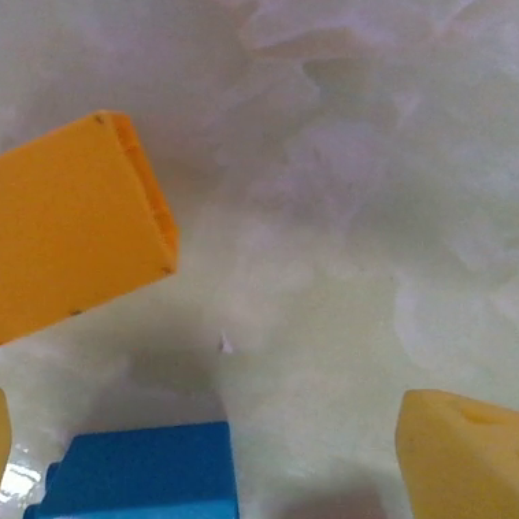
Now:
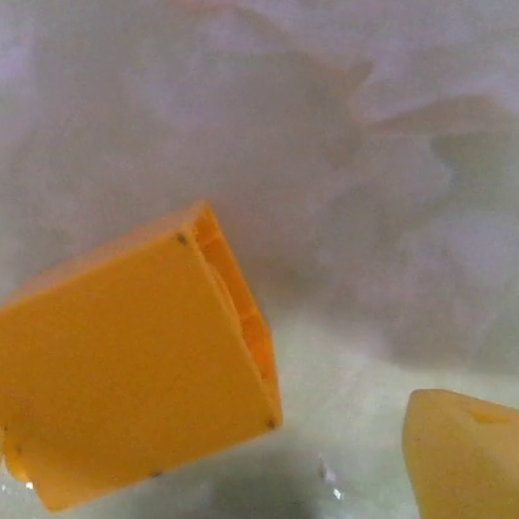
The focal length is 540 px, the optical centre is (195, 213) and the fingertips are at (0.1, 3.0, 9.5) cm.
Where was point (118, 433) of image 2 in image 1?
[44, 274]
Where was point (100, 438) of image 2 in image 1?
[30, 279]
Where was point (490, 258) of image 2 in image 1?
[352, 159]
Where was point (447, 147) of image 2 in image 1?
[315, 69]
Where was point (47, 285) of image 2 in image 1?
out of view
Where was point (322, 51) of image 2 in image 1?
out of view
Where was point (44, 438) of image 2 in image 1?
out of view
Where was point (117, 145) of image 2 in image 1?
[52, 65]
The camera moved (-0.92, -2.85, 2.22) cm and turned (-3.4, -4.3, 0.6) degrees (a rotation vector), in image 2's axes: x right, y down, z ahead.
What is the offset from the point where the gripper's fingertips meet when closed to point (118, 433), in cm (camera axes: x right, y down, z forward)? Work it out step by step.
Same point in image 1: (44, 274)
Lens distortion: small
Without the rotation = (44, 274) rotated by (3.4, 4.3, -0.6) degrees = (88, 242)
Parallax in y = 242 - 433 = -191 px
Pixels from centre = 242 - 213 = 29 px
Depth = (focal length × move down - pixels from centre × move ahead) / parallax = (540 × (-2.85) - 29 × 2.22) / (-191) = (-1539 - 64.38) / (-191) = -1603.38 / (-191) = 8.4 cm
Right of the camera = (x - centre x) × depth / focal length = (118 - 195) × 8.4 / 540 = -1.2 cm
Down from the camera = (y - centre y) × depth / focal length = (433 - 213) × 8.4 / 540 = 3.4 cm
Offset = (right, down, depth) - fingertips = (-1.2, 3.4, 8.4) - (0.1, 3.0, 9.5) = (-1.3, 0.4, -1.1) cm
Is that point where the fingertips would close? yes
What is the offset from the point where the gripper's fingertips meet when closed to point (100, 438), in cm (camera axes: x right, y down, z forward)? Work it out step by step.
Same point in image 1: (30, 279)
Lens distortion: small
Without the rotation = (30, 279) rotated by (3.4, 4.3, -0.6) degrees = (75, 247)
Parallax in y = 247 - 438 = -191 px
Pixels from centre = 247 - 213 = 34 px
Depth = (focal length × move down - pixels from centre × move ahead) / parallax = (540 × (-2.85) - 34 × 2.22) / (-191) = (-1539 - 75.48) / (-191) = -1614.48 / (-191) = 8.5 cm
Right of the camera = (x - centre x) × depth / focal length = (100 - 195) × 8.5 / 540 = -1.5 cm
Down from the camera = (y - centre y) × depth / focal length = (438 - 213) × 8.5 / 540 = 3.5 cm
Offset = (right, down, depth) - fingertips = (-1.5, 3.5, 8.5) - (0.1, 3.0, 9.5) = (-1.6, 0.5, -1.0) cm
Is that point where the fingertips would close? yes
